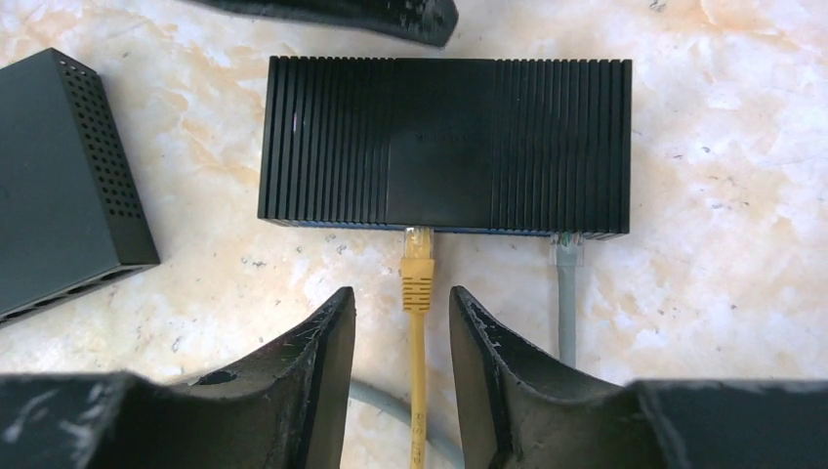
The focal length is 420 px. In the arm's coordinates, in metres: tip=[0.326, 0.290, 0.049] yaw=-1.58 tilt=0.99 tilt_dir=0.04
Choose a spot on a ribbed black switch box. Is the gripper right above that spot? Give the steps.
Ribbed black switch box: pixel (452, 146)
Spot straight below the gripper: (407, 295)
Gap right in the image ≈ 0.018 m
Gap up in the image ≈ 0.056 m
Image right, in the arm's axes = (cos(yaw), sin(yaw)) = (cos(-1.58), sin(-1.58)) = (-0.009, -1.000)
Image up, in the arm's axes = (-sin(yaw), cos(yaw)) = (1.000, -0.009)
Move = gap right × image right + gap up × image up = 0.018 × (-0.009, -1.000) + 0.056 × (1.000, -0.009) = (0.056, -0.019) m
New position = tip + move = (0.326, 0.290) + (0.056, -0.019) = (0.382, 0.271) m
Distance to move = √(0.056² + (-0.019)²) = 0.059 m
Lined up (within 0.02 m)? 0.059 ≥ 0.02, so no
